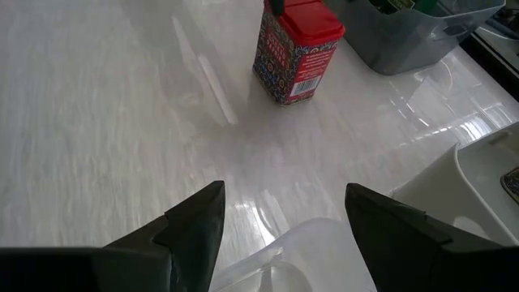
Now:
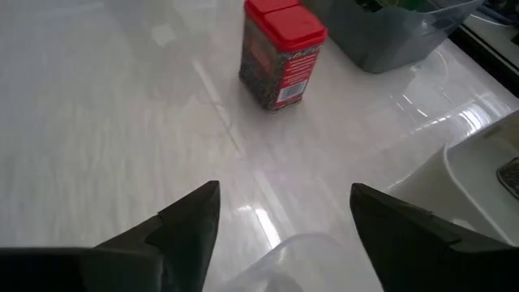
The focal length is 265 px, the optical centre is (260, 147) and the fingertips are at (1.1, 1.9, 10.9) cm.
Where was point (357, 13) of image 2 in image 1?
[371, 14]
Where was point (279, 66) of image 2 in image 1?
[295, 60]
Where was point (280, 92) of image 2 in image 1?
[294, 86]
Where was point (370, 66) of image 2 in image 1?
[381, 67]
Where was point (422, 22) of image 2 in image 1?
[434, 27]
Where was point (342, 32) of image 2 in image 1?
[355, 32]
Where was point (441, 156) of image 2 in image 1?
[451, 155]
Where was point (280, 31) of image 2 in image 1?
[299, 25]
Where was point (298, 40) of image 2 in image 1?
[316, 35]
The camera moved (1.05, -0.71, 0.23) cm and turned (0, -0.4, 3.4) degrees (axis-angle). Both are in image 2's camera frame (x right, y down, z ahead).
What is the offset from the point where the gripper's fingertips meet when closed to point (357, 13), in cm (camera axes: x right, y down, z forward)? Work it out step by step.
Same point in image 1: (371, 14)
Lens distortion: small
Without the rotation = (371, 14) rotated by (0, 0.4, -3.4) degrees = (365, 7)
Disparity in x = 365 - 357 = 8 px, too small to triangulate
Estimated depth ≈ 28.1 cm
Right of the camera = (x - centre x) × depth / focal length = (357 - 260) × 28.1 / 265 = 10.3 cm
Down from the camera = (y - centre y) × depth / focal length = (13 - 147) × 28.1 / 265 = -14.2 cm
From the fingertips = (right, down, depth) - fingertips = (10.3, -14.2, 28.1) - (1.1, 1.9, 10.9) = (9.2, -16.1, 17.2) cm
Between the fingers? no
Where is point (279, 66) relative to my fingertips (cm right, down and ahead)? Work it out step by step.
Same point in image 1: (295, 60)
Lens distortion: small
Without the rotation = (295, 60) rotated by (0, 0.4, -3.4) degrees = (292, 58)
Disparity in x = 292 - 279 = 13 px
Pixels from centre = 292 - 260 = 32 px
Depth = (focal length × move right - pixels from centre × move ahead) / disparity = (265 × 1.05 - 32 × 0.23) / 13 = (278.25 - 7.36) / 13 = 270.89 / 13 = 20.8 cm
Right of the camera = (x - centre x) × depth / focal length = (279 - 260) × 20.8 / 265 = 1.5 cm
Down from the camera = (y - centre y) × depth / focal length = (66 - 147) × 20.8 / 265 = -6.4 cm
From the fingertips = (right, down, depth) - fingertips = (1.5, -6.4, 20.8) - (1.1, 1.9, 10.9) = (0.4, -8.3, 9.9) cm
Between the fingers? no
